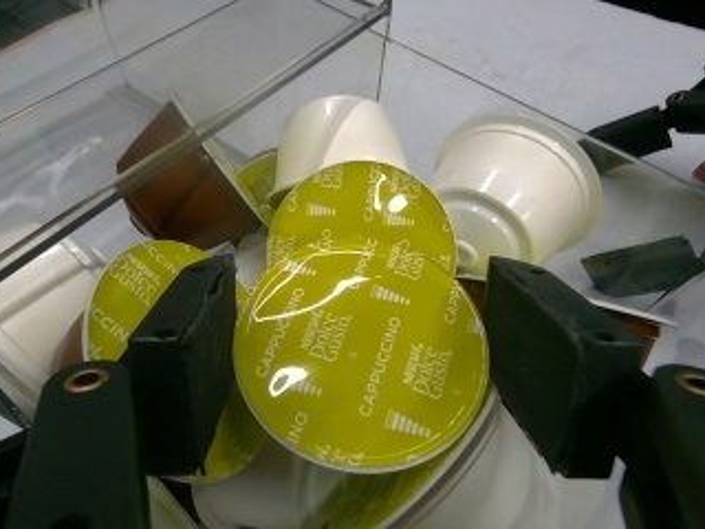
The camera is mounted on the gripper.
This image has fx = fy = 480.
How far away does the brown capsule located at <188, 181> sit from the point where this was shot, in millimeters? About 141 millimeters.
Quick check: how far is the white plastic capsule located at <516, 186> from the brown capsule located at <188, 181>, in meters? About 0.098 meters.
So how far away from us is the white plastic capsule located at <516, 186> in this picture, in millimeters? About 147 millimeters.
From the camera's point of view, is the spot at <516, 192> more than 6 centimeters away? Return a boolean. True
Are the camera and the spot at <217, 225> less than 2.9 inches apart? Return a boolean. False
